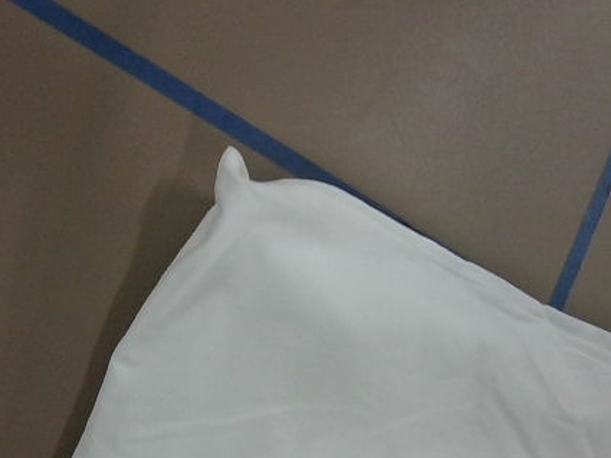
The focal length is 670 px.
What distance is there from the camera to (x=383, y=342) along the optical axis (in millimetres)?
320

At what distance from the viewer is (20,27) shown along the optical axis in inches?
11.03

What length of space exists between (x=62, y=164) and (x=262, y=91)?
0.098 meters

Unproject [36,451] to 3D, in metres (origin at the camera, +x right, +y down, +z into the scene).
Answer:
(-0.114, 0.094, 0.272)

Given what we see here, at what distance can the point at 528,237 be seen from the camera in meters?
0.363

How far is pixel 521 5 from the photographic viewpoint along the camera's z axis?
369mm

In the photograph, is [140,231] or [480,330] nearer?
[140,231]

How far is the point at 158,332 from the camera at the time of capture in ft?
0.942

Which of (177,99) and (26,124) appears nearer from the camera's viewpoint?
(26,124)

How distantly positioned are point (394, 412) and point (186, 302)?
0.117 meters

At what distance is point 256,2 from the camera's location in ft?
1.042

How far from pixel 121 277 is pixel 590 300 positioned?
0.252m

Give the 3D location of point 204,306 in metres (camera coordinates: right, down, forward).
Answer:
(-0.045, 0.035, 0.294)

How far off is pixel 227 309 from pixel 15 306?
0.298 ft

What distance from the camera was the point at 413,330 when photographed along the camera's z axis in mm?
326

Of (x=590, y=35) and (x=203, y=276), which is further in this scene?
(x=590, y=35)

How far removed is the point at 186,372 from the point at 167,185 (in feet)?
0.276

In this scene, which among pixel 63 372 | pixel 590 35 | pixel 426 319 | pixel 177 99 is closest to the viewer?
pixel 63 372

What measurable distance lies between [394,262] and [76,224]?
150 mm

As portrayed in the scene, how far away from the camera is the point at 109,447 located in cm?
28.0

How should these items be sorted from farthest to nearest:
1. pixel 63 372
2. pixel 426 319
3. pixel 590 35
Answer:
pixel 590 35, pixel 426 319, pixel 63 372

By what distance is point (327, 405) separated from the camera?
1.031 ft

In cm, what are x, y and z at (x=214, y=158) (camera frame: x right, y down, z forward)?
(-4.2, -3.2, 30.6)
